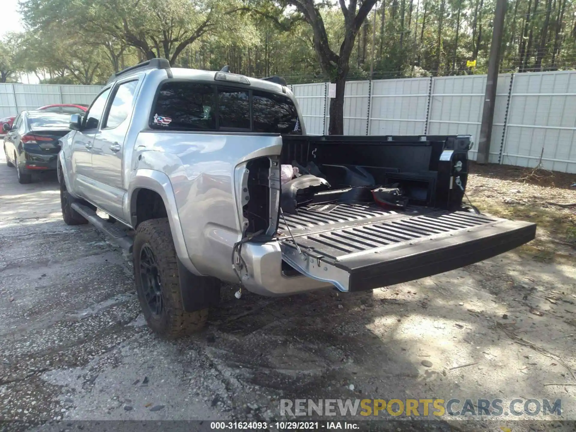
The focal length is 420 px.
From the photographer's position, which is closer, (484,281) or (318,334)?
(318,334)

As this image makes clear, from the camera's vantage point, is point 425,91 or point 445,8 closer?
point 425,91

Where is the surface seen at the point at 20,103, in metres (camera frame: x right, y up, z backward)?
(-16.33, 6.87, -25.31)

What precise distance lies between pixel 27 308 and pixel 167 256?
1.72 meters

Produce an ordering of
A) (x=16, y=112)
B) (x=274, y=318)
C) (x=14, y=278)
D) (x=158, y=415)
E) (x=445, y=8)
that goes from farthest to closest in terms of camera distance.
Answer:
(x=445, y=8)
(x=16, y=112)
(x=14, y=278)
(x=274, y=318)
(x=158, y=415)

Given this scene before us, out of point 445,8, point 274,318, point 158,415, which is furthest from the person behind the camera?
point 445,8

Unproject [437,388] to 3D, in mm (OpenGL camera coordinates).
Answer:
(950, -1101, -2643)

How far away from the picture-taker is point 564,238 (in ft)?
18.6

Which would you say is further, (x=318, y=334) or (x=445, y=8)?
(x=445, y=8)

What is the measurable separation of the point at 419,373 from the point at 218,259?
1.56 metres

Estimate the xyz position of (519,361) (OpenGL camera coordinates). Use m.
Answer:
(1.64, -1.02, -2.93)

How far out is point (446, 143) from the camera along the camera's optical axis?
11.5 ft

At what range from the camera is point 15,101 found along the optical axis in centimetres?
2522

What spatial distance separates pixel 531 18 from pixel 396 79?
2093 centimetres

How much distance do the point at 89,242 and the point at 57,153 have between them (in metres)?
4.76

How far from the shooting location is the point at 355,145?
425cm

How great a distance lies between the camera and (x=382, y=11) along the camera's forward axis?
30.6 m

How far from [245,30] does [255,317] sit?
21437 mm

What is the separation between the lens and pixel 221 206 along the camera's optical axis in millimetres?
2395

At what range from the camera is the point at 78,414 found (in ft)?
7.82

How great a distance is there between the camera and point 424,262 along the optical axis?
7.93 ft

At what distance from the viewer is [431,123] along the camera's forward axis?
42.9ft

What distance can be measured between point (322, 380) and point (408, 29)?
36050 mm
